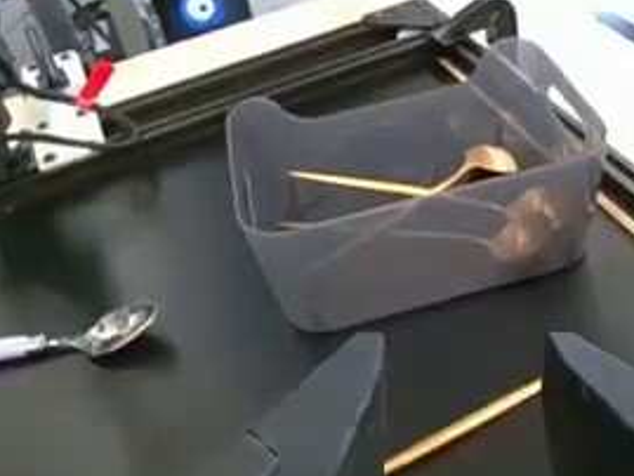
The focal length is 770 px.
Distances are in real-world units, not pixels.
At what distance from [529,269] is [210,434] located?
0.630 feet

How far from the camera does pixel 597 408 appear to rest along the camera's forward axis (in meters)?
0.08

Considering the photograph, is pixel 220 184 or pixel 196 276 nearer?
pixel 196 276

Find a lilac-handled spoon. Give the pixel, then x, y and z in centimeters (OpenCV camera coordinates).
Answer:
(24, 347), at (-16.7, 6.3, 46.4)

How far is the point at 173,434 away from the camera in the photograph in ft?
1.31

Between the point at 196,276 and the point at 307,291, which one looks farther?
the point at 196,276

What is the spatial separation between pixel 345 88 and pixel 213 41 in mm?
155

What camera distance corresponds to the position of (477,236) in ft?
1.31

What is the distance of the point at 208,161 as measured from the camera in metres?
0.58

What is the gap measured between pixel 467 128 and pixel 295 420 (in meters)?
0.45

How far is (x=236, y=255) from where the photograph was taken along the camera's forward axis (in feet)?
1.63

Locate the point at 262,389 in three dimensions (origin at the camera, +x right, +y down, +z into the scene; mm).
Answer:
(-27, 80, 410)

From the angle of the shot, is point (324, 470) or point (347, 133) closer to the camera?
point (324, 470)

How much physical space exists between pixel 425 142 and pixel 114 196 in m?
0.23

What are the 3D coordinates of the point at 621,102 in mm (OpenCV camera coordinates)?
(785, -350, 1904)

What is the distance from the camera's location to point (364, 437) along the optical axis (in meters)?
0.08

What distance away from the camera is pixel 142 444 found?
1.316 ft

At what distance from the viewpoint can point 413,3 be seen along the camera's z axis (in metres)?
0.68
